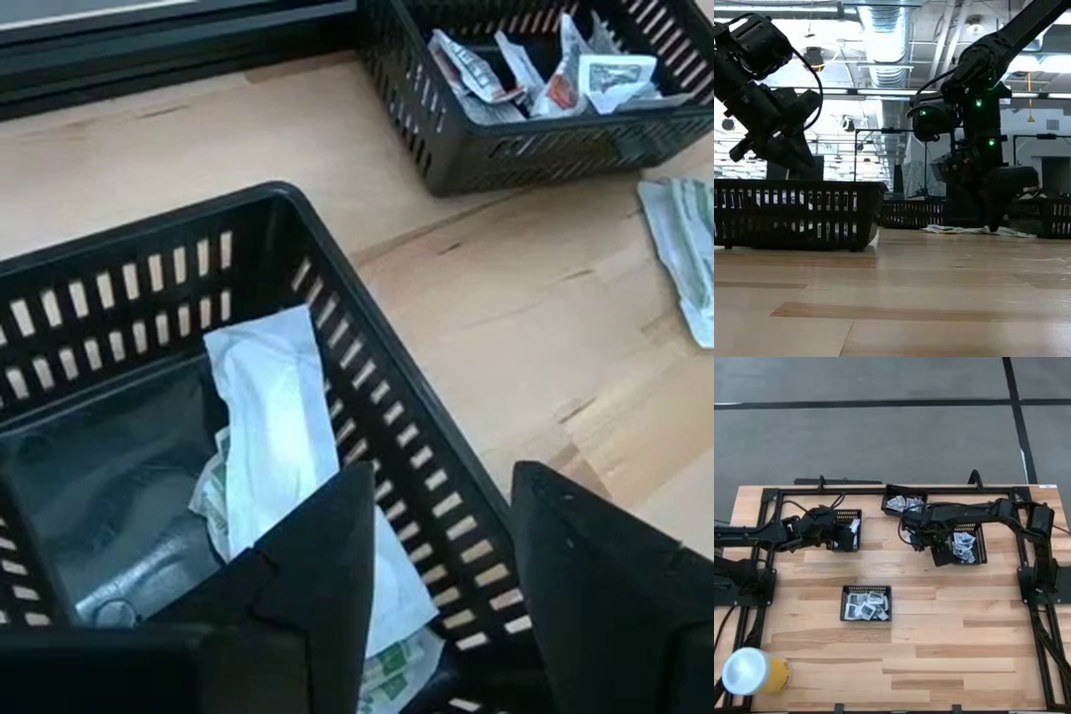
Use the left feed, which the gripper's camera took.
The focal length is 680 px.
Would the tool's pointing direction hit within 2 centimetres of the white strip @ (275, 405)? no
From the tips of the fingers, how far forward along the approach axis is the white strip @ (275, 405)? 3.1 inches
